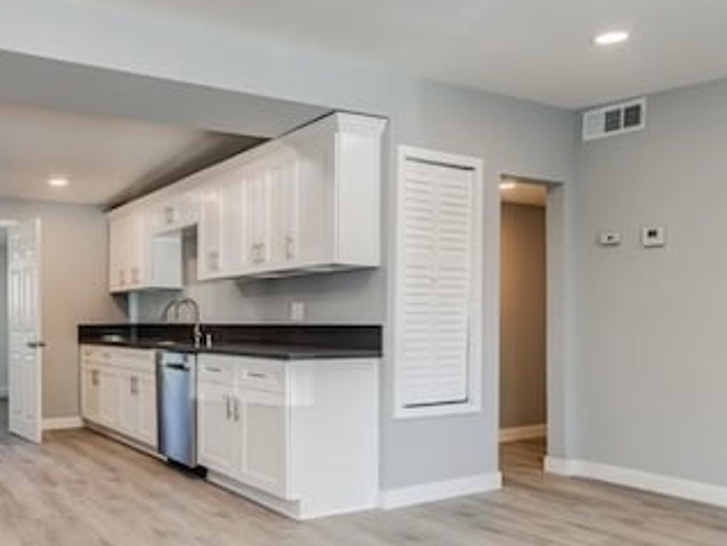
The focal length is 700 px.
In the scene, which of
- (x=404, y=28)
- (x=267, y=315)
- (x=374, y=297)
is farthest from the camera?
(x=267, y=315)

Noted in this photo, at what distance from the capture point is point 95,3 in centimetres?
297

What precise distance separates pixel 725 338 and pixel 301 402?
2.56 m

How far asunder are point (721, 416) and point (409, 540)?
2187 mm

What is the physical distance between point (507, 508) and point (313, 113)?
8.26ft

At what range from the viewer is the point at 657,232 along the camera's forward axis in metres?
4.92

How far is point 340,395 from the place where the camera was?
4.00 meters

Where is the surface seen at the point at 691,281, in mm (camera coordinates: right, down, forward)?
(1929, 66, 4777)

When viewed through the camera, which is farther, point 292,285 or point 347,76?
point 292,285

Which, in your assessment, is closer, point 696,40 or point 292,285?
point 696,40

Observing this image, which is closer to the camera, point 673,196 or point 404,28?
point 404,28

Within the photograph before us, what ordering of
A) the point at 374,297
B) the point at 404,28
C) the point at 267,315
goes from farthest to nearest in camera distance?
the point at 267,315
the point at 374,297
the point at 404,28

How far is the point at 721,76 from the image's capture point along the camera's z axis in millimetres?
4656

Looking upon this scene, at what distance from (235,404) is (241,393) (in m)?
0.12

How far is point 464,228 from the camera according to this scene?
4588mm

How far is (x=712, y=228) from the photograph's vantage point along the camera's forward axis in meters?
4.71

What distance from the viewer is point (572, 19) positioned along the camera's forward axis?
11.9ft

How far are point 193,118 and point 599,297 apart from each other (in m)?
3.02

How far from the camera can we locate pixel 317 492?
3.86 m

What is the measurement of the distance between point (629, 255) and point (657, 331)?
0.52 m

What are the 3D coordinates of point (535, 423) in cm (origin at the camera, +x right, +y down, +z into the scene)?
(155, 143, 700)

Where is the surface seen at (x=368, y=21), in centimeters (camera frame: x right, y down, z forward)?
(-1, -118, 347)

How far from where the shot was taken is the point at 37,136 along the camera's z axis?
4.50 metres
